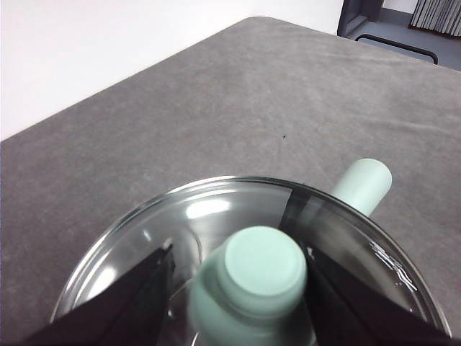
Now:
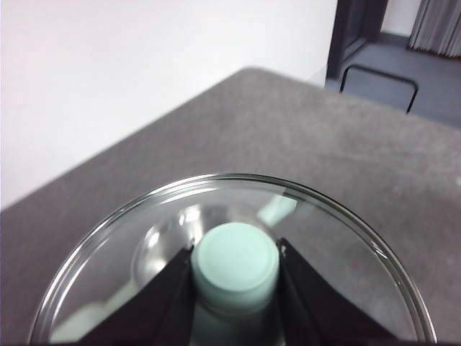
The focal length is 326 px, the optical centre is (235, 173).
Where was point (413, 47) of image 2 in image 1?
[415, 25]
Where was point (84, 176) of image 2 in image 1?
[23, 150]
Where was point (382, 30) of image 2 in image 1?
[383, 6]
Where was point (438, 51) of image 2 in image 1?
[442, 30]
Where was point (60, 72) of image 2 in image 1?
out of view
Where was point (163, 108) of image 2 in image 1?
[145, 60]
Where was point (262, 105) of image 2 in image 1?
[278, 60]
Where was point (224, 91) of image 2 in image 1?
[226, 43]
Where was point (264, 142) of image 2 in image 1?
[287, 106]
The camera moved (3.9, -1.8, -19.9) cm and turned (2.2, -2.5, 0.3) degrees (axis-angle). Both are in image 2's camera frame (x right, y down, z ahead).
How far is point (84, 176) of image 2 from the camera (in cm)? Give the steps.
Same point in image 1: (23, 150)
Lens distortion: small
Corrected for the turn = (23, 150) rotated by (-2.2, 2.5, -0.3) degrees = (43, 164)
Disparity in x = 43 - 84 = -41 px
Pixels from centre = 43 - 235 = -192 px
Depth = (focal length × move right - pixels from centre × move ahead) / disparity = (326 × 3.9 - (-192) × (-19.9)) / (-41) = (1271.4 - 3820.8) / (-41) = -2549.4 / (-41) = 62.2 cm
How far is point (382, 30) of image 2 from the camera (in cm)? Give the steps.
Same point in image 1: (383, 6)
Lens distortion: small
Corrected for the turn = (383, 6) rotated by (-2.2, 2.5, -0.3) degrees = (397, 17)
Disparity in x = 397 - 382 = 15 px
Pixels from centre = 397 - 235 = 162 px
Depth = (focal length × move right - pixels from centre × move ahead) / disparity = (326 × 3.9 - 162 × (-19.9)) / 15 = (1271.4 - (-3223.8)) / 15 = 4495.2 / 15 = 299.7 cm
